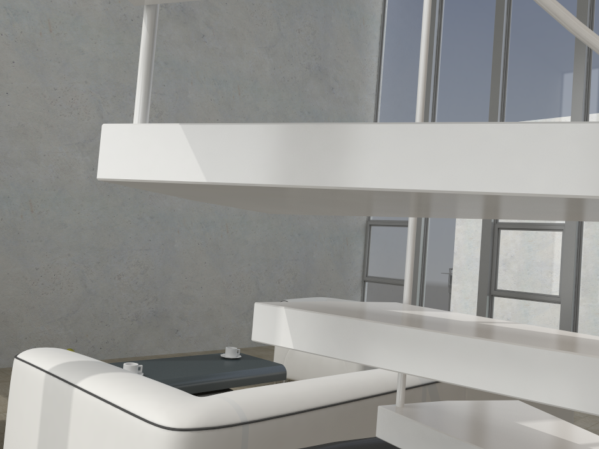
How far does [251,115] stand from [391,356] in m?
5.74

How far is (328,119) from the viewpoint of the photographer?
7.20 m

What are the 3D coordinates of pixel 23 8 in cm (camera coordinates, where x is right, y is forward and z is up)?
(-220, 450, 173)

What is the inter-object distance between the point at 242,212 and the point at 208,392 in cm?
324

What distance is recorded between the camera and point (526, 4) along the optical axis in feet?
21.6

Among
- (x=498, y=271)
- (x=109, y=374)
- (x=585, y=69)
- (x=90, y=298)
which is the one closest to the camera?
(x=109, y=374)

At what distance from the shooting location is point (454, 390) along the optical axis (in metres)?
2.05

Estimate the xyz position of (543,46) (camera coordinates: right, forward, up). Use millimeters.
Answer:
(2741, 6396, 2005)

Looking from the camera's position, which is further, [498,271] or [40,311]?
[498,271]

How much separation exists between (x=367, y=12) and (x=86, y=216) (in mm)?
4865

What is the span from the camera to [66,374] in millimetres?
1582

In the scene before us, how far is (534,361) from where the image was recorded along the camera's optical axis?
2.03 feet

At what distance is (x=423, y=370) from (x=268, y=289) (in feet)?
19.2

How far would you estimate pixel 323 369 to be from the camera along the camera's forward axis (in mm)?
4295

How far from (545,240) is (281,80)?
3451 millimetres

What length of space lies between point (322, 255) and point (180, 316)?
2187 millimetres

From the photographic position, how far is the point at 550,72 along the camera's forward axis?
6.32 meters

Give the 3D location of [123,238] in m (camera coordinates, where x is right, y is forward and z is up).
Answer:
(-1.61, 5.17, -0.13)

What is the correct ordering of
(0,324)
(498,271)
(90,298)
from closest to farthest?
1. (0,324)
2. (90,298)
3. (498,271)

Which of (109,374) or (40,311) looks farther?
(40,311)

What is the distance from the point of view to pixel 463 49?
7.08 m

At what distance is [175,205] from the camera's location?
557 cm
